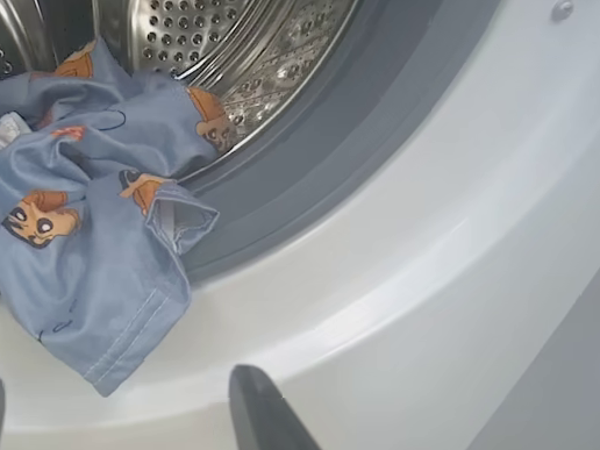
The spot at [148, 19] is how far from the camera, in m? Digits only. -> 0.58
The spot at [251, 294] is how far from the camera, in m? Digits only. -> 0.32
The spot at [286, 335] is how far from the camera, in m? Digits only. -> 0.34
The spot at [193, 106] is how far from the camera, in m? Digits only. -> 0.32
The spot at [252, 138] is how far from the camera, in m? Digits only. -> 0.34
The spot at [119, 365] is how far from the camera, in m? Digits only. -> 0.23
